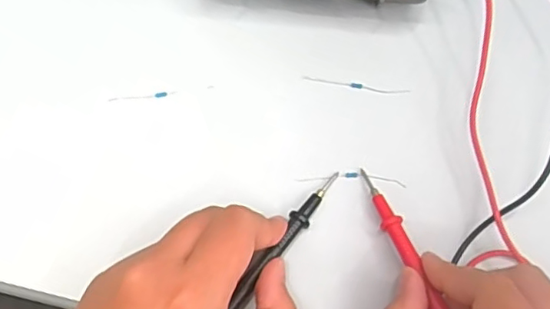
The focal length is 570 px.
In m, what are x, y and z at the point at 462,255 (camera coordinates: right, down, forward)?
(0.093, 0.050, 0.281)

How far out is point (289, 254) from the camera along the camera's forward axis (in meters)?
0.287

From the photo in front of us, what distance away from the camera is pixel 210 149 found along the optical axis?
299 mm

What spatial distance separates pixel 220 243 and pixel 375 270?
0.089m

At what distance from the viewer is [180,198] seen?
295mm

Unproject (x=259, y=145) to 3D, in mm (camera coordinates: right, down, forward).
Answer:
(-8, -5, 301)

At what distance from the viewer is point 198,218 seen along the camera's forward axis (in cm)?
24.6

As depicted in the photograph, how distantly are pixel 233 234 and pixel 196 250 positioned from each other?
16mm

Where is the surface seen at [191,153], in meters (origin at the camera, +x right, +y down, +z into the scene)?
(-0.044, -0.001, 0.300)

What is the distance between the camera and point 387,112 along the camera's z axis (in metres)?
0.304

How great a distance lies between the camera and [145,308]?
216 millimetres

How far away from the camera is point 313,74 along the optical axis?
1.026 ft

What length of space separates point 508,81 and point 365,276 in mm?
129

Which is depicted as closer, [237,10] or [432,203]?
[432,203]

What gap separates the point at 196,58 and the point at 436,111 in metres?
0.133

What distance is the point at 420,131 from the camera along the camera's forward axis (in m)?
0.300

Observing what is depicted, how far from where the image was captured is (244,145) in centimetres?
30.1

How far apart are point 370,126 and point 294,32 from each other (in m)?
0.068

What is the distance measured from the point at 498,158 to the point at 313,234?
0.107 m
